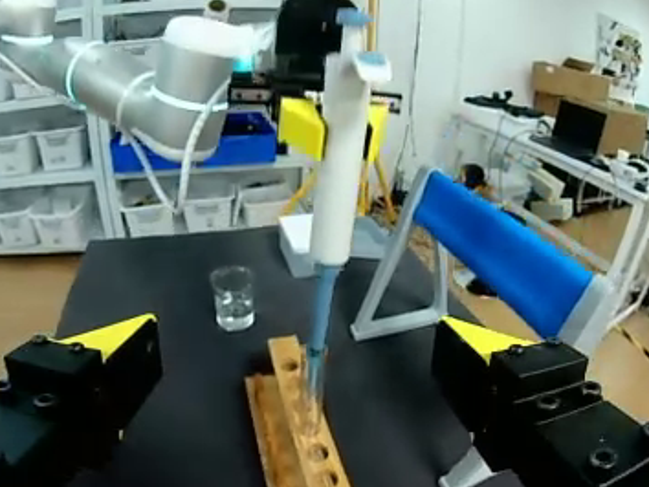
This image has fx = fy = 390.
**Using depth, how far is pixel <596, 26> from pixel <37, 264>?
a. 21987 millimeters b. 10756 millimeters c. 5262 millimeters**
c

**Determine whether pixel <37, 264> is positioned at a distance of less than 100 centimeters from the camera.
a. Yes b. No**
b

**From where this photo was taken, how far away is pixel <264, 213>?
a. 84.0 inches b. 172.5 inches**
a

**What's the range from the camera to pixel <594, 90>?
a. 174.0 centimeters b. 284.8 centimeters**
b

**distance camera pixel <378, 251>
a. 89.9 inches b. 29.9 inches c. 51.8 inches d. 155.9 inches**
b

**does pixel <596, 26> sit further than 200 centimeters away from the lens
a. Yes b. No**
a

